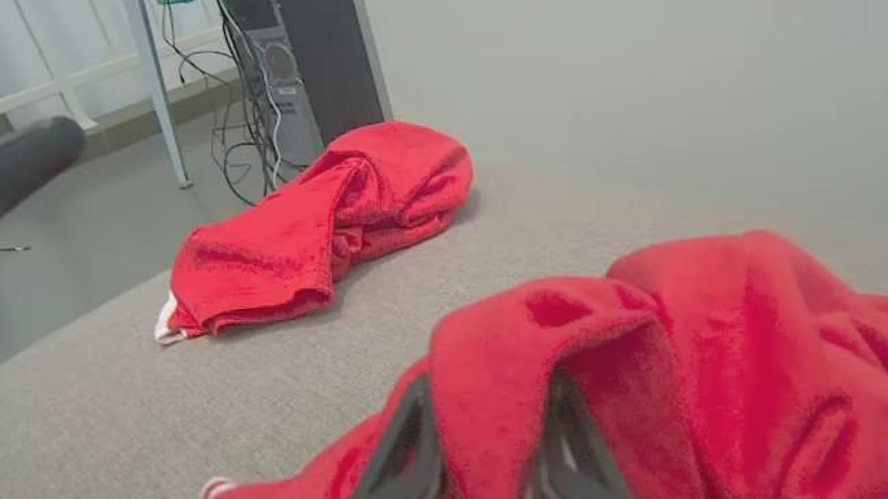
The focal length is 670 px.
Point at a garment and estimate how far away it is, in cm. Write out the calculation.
Position in the image: (380, 190)
Edge pixels: (154, 335), (455, 141)
Span in pixels = √((455 − 154)² + (335 − 141)²) = 358 px
Physical span ≈ 24.9 cm
Depth = focal length × physical span ÷ span in pixels = 670 × 24.9 ÷ 358 = 46.6 cm
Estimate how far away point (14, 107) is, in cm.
225.1
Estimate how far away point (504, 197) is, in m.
0.500
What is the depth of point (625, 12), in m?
0.702
